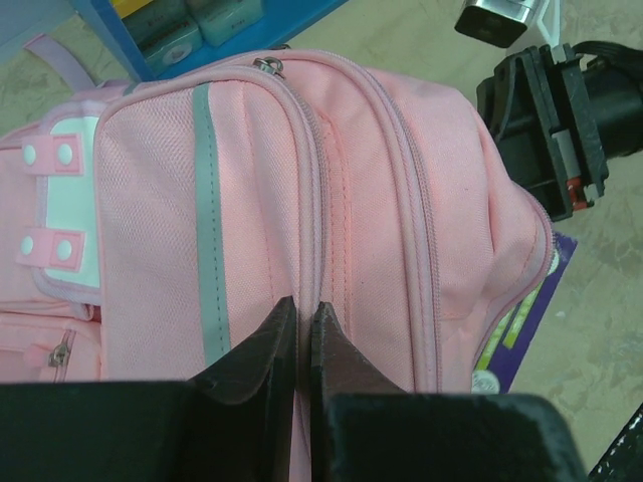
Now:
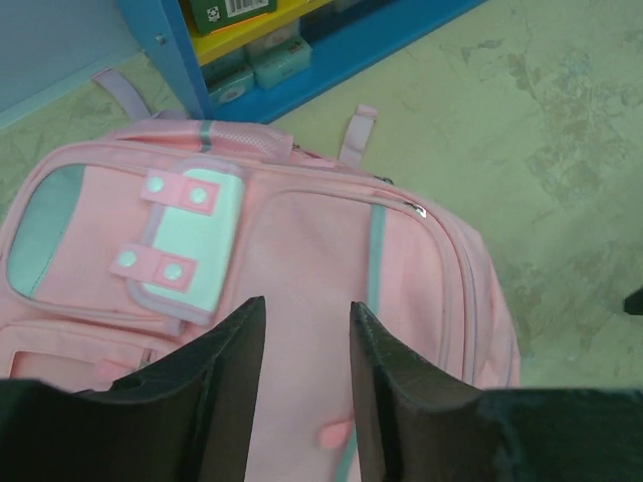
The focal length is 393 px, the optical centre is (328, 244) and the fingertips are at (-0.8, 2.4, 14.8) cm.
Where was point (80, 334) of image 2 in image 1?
[15, 325]
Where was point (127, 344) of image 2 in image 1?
[51, 329]
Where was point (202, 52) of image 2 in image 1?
[120, 1]
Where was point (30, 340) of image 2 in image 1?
out of view
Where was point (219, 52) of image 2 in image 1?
[143, 2]
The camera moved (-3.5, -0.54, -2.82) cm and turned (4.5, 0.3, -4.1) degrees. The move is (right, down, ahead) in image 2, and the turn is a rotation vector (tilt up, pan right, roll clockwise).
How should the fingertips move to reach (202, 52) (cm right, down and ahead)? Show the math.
In image 1: (120, 1)
Lens distortion: small
With the camera's turn undone = (120, 1) rotated by (-4.5, -0.3, 4.1) degrees = (143, 28)
Disparity in x = 143 - 202 = -59 px
Pixels from centre = 143 - 328 = -185 px
Depth = (focal length * move right - pixels from centre * move ahead) / disparity = (393 * (-3.5) - (-185) * (-2.82)) / (-59) = (-1375.5 - 521.7) / (-59) = -1897.2 / (-59) = 32.2 cm
Right of the camera ≈ -10.4 cm
Down from the camera ≈ -15.9 cm
From the fingertips = (right, down, depth) - fingertips = (-10.4, -15.9, 32.2) - (-0.8, 2.4, 14.8) = (-9.6, -18.3, 17.4) cm
Would closing now pinch that exact spot? no
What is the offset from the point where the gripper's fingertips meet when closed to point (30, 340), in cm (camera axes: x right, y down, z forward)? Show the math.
In image 1: out of view, so can't triangulate
Estimated depth ≈ 27.2 cm
Right of the camera ≈ -20.9 cm
Down from the camera ≈ 6.8 cm
From the fingertips = (right, down, depth) - fingertips = (-20.9, 6.8, 27.2) - (-0.8, 2.4, 14.8) = (-20.1, 4.4, 12.4) cm
Would closing now pinch that exact spot? no
